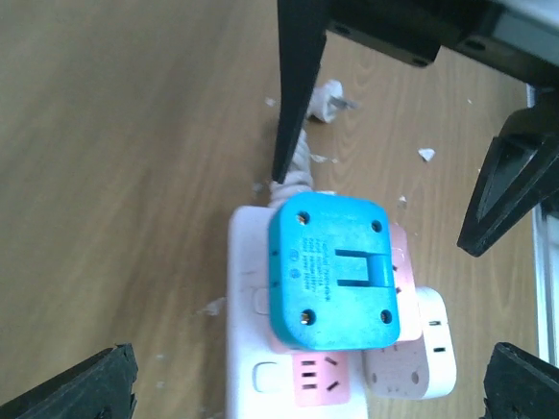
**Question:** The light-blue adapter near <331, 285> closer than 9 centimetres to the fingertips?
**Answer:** Yes

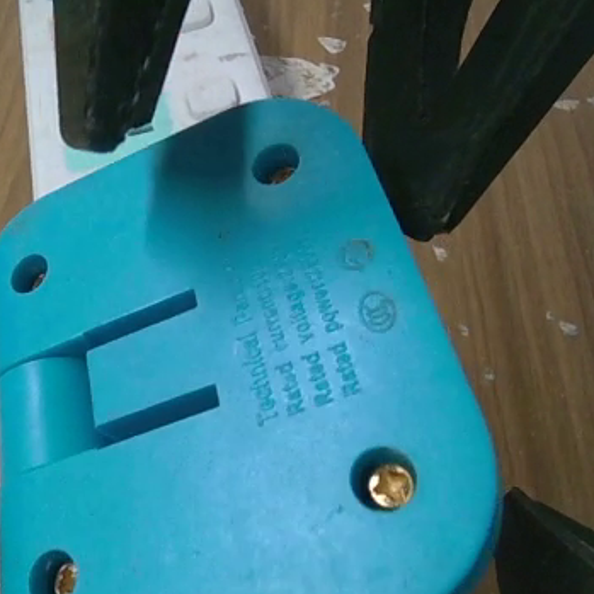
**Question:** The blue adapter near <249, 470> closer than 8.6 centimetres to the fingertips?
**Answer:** Yes

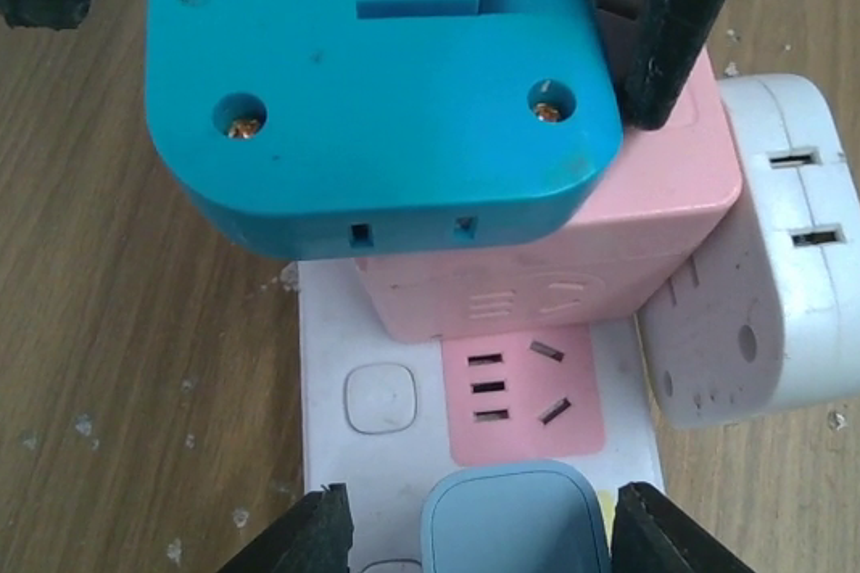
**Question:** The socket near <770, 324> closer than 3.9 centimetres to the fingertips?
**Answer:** No

